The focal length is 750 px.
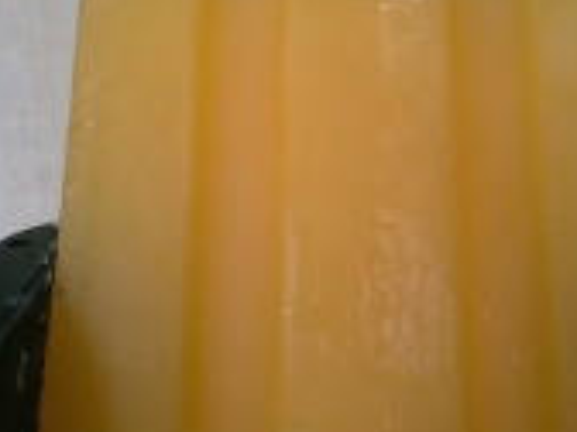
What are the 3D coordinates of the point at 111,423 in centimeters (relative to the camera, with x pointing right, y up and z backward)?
(-1.8, -2.1, -7.6)

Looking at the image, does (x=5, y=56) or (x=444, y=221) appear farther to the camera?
(x=5, y=56)

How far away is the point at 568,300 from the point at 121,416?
0.05 metres

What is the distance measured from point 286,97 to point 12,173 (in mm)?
152

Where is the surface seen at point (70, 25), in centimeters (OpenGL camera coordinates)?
(-6.5, 5.7, -22.0)

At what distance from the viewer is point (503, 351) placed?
7.8 centimetres

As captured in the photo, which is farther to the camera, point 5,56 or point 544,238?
point 5,56

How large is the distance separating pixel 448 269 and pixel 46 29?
17.7 centimetres

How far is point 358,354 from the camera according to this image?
0.249 ft

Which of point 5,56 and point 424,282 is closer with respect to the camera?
point 424,282

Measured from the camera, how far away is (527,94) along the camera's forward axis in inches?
3.29

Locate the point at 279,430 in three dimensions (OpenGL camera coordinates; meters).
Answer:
(-0.001, -0.021, -0.074)

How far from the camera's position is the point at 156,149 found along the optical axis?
0.08 metres

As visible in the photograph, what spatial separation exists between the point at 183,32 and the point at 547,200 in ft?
0.14

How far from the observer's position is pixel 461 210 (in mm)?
81

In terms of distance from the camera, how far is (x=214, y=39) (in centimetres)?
8.5

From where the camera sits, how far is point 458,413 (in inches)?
3.00

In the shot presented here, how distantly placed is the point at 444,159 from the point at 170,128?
3.0 centimetres

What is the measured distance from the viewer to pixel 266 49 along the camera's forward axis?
0.08m

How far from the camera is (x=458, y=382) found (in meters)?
0.08

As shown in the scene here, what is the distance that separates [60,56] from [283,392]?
171mm
